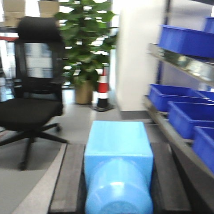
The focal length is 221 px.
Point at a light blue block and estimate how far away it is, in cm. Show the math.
Position in the image: (118, 154)
Opposite edges: (84, 154), (152, 154)
Apparent size = 152 - 84 = 68 px
True size ≈ 2.9 cm
Distance = focal length * true size / apparent size = 221 * 2.9 / 68 = 9.4 cm
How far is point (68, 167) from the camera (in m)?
0.09
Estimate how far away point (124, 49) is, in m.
2.40
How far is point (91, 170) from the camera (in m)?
0.10
